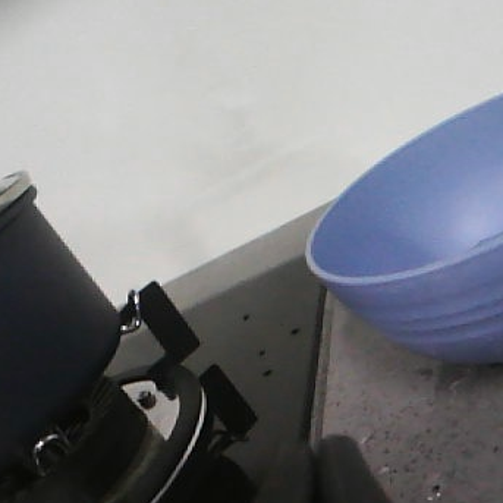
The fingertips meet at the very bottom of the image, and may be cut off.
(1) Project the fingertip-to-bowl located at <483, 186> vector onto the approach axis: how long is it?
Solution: 23.9 cm
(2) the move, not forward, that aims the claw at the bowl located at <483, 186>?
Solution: 8.0 cm right, then 0.0 cm up
